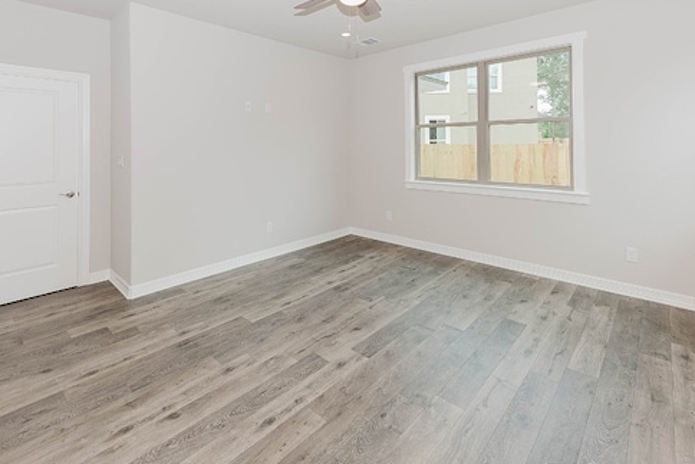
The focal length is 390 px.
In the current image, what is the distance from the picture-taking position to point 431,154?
5356 mm

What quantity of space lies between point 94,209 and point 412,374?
11.5 ft

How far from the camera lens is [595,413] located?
7.36ft

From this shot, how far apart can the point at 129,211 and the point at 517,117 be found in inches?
170

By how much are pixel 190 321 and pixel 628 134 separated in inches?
168

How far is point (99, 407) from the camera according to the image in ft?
6.78

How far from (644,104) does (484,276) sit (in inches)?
83.6

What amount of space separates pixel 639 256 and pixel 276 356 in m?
3.43

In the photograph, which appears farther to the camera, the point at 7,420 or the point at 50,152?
the point at 50,152

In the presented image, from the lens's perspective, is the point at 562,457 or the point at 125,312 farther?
the point at 125,312

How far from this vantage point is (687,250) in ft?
11.9

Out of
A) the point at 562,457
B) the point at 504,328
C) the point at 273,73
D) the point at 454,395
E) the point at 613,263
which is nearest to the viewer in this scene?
the point at 562,457

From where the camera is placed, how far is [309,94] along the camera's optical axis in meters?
5.30

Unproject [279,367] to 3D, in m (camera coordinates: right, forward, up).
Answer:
(-0.46, 2.55, -0.87)

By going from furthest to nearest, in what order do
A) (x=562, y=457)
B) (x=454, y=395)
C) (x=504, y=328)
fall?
(x=504, y=328) > (x=454, y=395) > (x=562, y=457)

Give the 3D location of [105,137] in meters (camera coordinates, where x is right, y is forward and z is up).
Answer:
(-2.57, 3.79, 1.01)

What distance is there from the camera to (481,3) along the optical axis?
3.72 meters

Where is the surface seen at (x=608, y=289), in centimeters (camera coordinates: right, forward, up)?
(248, 403, -53)

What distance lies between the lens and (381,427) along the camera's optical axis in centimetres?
205

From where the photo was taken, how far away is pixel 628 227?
3.89m

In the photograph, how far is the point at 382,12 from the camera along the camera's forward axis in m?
3.85

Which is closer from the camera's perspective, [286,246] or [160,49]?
[160,49]

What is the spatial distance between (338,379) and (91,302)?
100 inches
